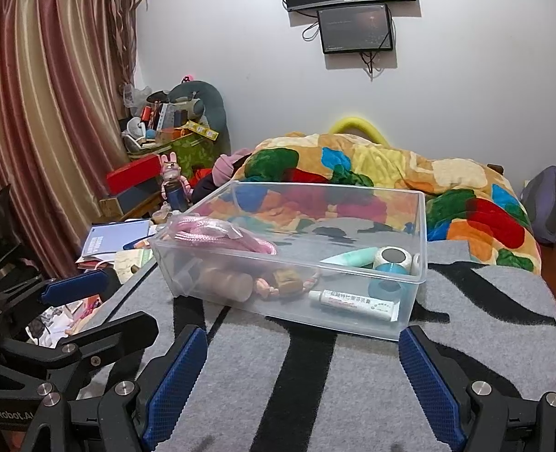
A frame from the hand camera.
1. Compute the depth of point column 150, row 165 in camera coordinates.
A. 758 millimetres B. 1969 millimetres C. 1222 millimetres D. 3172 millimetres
C
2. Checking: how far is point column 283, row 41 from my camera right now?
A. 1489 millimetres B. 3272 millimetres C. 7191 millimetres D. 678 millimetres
A
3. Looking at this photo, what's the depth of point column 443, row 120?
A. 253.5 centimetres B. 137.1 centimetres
B
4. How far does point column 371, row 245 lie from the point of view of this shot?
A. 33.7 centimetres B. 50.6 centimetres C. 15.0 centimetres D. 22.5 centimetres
A
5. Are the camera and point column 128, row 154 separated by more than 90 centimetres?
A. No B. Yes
B
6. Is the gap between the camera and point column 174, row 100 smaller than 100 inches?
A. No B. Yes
B
